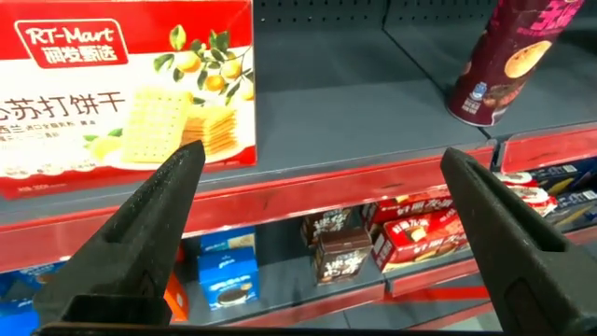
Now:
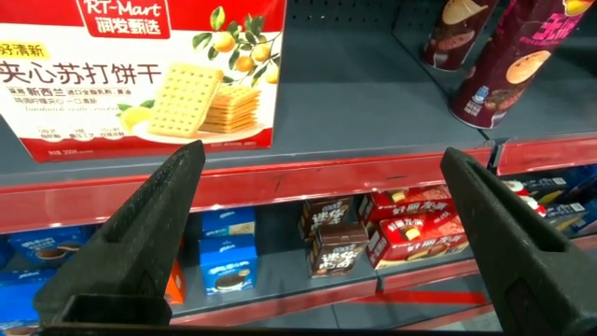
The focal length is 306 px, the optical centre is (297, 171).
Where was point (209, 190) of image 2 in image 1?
[195, 215]
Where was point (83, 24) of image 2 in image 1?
[29, 56]
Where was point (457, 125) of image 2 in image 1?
[456, 124]
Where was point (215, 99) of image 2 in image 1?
[189, 122]
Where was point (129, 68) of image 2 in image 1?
[89, 98]
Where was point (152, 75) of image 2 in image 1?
[115, 103]
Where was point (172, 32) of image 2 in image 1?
[129, 56]
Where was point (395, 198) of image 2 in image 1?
[399, 198]
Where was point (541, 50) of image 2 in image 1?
[541, 41]
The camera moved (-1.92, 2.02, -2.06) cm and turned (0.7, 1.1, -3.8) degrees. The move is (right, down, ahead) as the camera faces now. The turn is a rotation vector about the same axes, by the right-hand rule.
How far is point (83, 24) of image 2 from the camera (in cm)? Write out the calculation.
Match in image 1: (29, 56)
Lens distortion: small
Corrected for the turn = (29, 56) rotated by (-0.7, -1.1, 3.8) degrees = (28, 40)
Parallax in x = 28 - 83 = -55 px
Pixels from centre = 28 - 297 = -269 px
Depth = (focal length · move right - pixels from centre · move ahead) / parallax = (306 · (-1.92) - (-269) · (-2.06)) / (-55) = (-587.52 - 554.14) / (-55) = -1141.66 / (-55) = 20.8 cm
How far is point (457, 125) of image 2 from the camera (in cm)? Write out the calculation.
Match in image 1: (456, 124)
Lens distortion: small
Corrected for the turn = (456, 124) rotated by (-0.7, -1.1, 3.8) degrees = (451, 139)
Parallax in y = 139 - 125 = 14 px
Pixels from centre = 139 - 171 = -32 px
Depth = (focal length · move down - pixels from centre · move ahead) / parallax = (306 · 2.02 - (-32) · (-2.06)) / 14 = (618.12 - 65.92) / 14 = 552.2 / 14 = 39.4 cm
